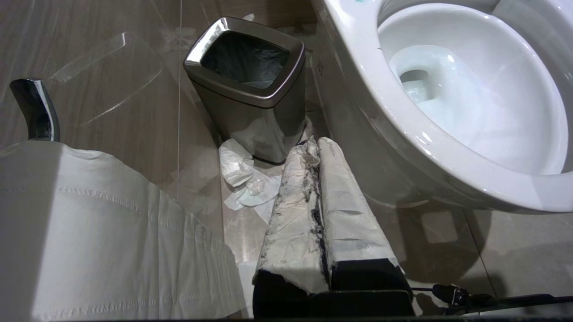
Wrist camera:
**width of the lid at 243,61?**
I'd estimate 233mm.

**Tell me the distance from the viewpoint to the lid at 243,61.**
701mm.

